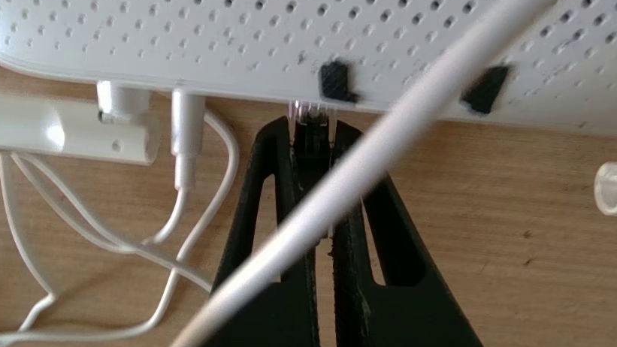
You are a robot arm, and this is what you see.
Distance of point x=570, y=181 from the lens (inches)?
About 6.4 inches from the camera.

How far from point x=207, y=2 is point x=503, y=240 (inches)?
roughly 5.0 inches

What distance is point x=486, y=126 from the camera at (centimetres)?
Looks like 15.4 centimetres.

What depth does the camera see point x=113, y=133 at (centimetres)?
12.7 centimetres from the camera.

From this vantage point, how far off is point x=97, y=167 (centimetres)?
16.1 centimetres or so.

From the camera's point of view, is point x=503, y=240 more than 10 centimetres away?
yes

